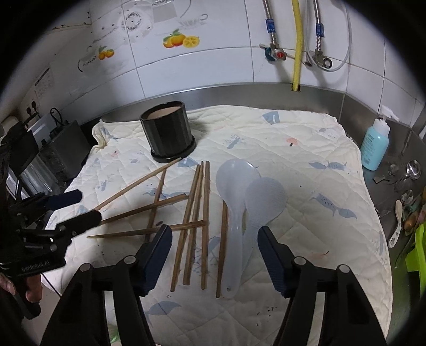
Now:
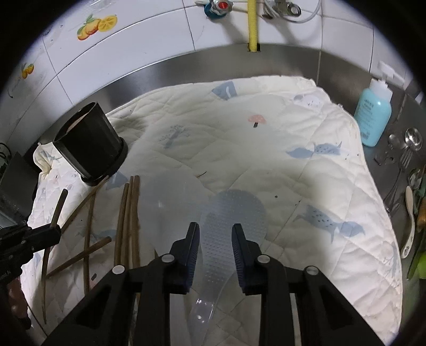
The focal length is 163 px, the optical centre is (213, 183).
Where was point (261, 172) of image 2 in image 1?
[292, 172]
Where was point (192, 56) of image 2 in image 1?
[251, 86]
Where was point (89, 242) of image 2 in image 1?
[159, 198]
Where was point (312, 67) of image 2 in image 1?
[337, 107]
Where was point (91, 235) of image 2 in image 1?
[161, 194]
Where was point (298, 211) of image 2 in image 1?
[313, 195]
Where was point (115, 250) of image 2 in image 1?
[188, 203]
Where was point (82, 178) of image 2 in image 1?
[154, 155]
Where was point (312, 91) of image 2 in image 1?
[333, 126]
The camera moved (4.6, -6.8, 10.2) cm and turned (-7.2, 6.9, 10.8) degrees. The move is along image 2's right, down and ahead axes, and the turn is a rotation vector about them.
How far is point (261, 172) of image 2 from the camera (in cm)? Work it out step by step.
In image 1: (292, 172)
Lens distortion: too large to triangulate
Estimated depth ≈ 19.0 cm
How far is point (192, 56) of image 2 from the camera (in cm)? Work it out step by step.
In image 1: (251, 86)
Lens distortion: too large to triangulate
Estimated depth ≈ 24.9 cm
